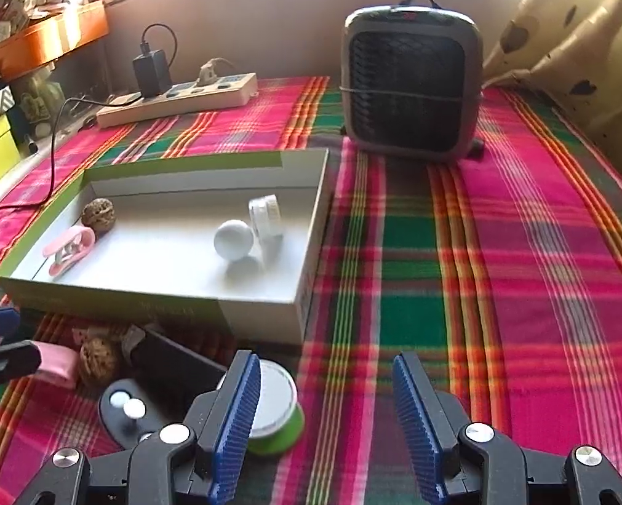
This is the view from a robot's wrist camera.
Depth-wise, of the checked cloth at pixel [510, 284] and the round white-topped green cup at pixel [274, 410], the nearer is the round white-topped green cup.
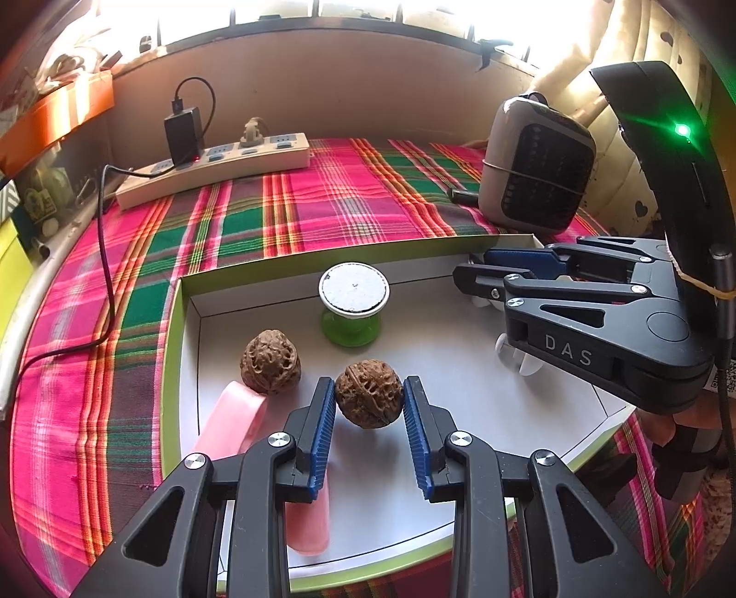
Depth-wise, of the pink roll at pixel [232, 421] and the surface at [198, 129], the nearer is the pink roll at pixel [232, 421].
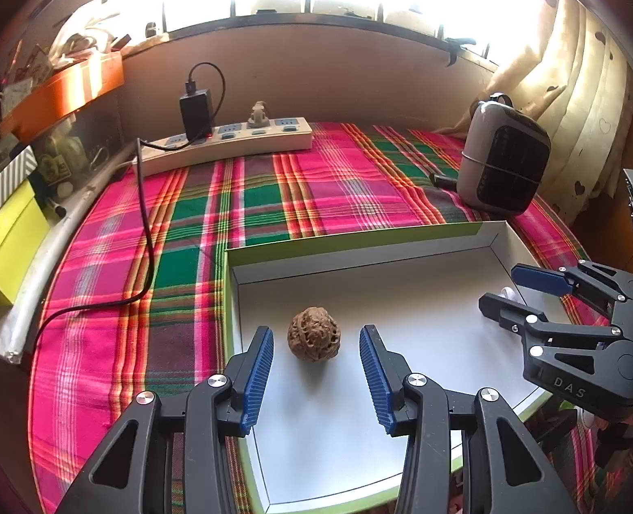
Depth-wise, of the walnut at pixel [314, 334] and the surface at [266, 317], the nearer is the walnut at pixel [314, 334].
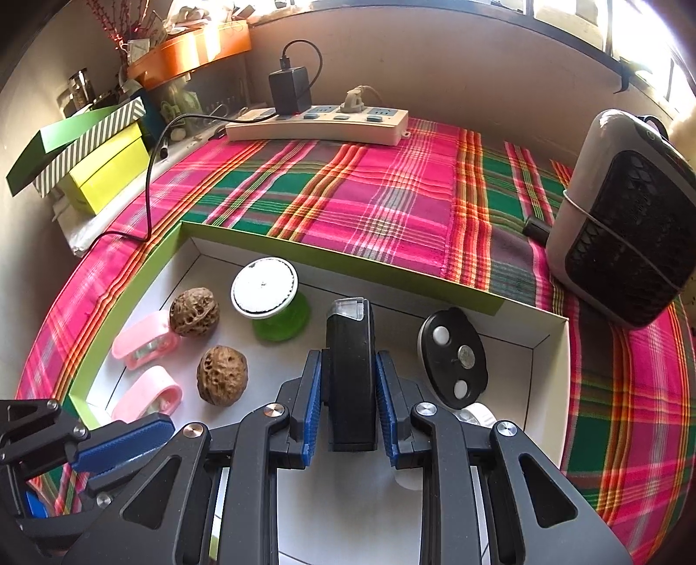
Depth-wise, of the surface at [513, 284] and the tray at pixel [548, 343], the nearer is the tray at pixel [548, 343].
